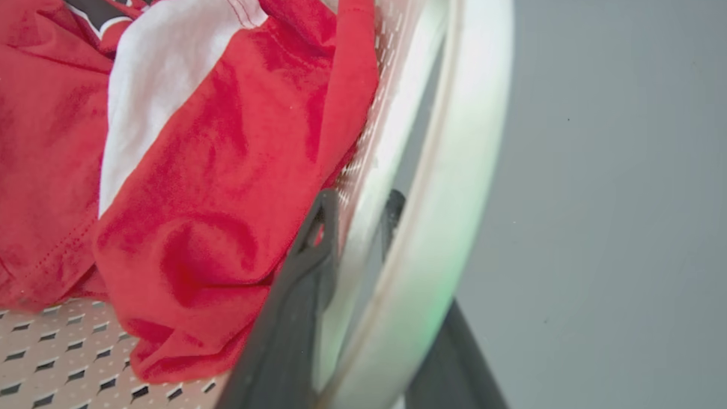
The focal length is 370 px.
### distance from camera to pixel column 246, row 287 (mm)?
175 millimeters.

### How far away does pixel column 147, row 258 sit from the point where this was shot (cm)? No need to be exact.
16 centimeters.

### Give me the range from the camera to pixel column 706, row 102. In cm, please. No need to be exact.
49 centimeters.

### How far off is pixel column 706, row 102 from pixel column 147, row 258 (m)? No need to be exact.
0.66 meters.

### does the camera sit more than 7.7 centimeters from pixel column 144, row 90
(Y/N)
Y.

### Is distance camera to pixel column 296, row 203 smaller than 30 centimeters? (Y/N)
Y.

